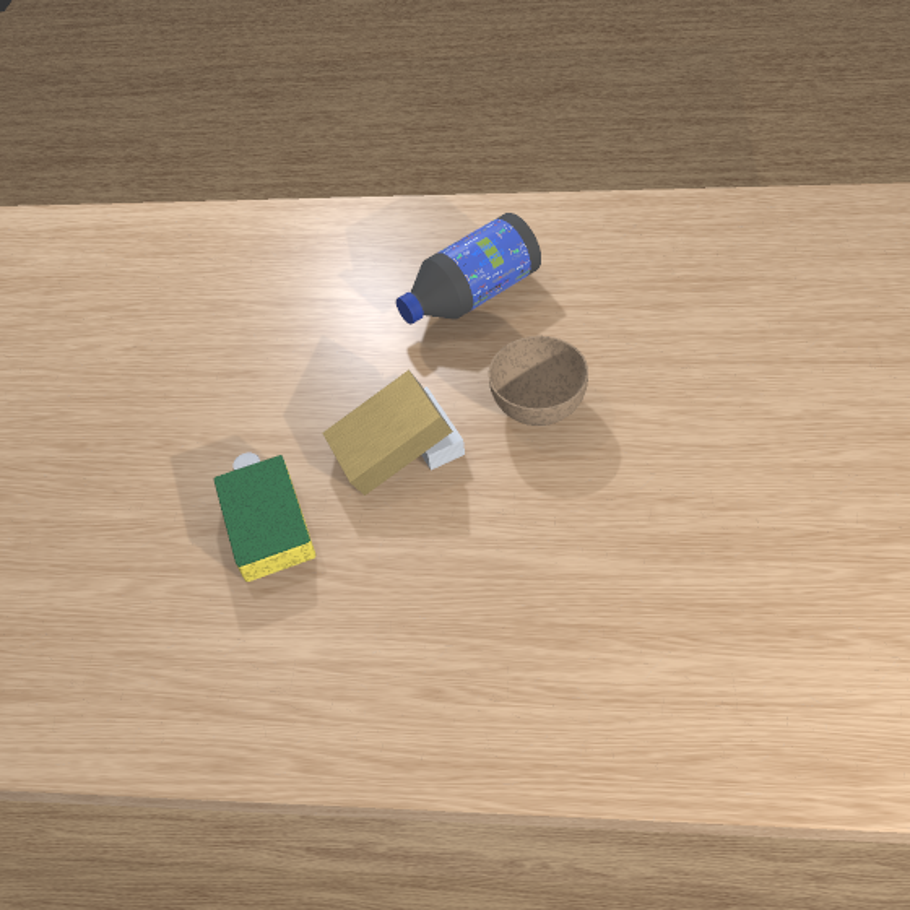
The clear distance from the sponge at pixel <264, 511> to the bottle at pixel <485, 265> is 7.8 inches.
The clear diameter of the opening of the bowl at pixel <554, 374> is 3.5 inches.
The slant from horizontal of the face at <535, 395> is 0°.
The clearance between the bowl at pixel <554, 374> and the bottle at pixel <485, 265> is 3.2 inches.
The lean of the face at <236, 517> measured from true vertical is 90°.
